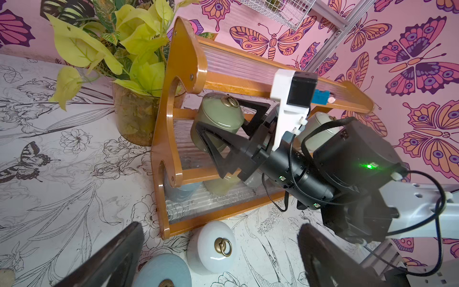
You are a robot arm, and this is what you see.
For this image, determine the depth of the white canister located at (x=209, y=260). Answer: 25.8 cm.
From the jaws, how far left or right is the white canister located at (x=209, y=260)? Answer: 2.0 cm left.
